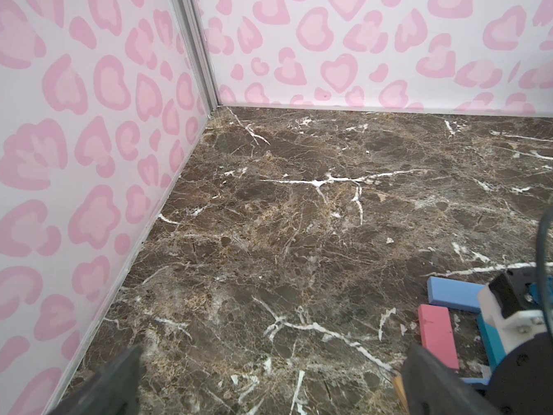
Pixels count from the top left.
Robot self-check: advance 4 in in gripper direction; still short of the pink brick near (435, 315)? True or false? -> True
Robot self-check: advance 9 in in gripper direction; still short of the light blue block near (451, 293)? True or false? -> False
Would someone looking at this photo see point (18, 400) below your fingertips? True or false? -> True
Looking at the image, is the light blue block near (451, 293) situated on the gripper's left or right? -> Right
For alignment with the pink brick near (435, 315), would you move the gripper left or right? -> Right
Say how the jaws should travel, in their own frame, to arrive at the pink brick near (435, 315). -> Right 7.3 in; down 6.2 in; forward 6.4 in
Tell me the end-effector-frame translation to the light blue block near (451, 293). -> Right 8.4 in; down 5.7 in; forward 7.2 in
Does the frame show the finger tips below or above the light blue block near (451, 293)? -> Below
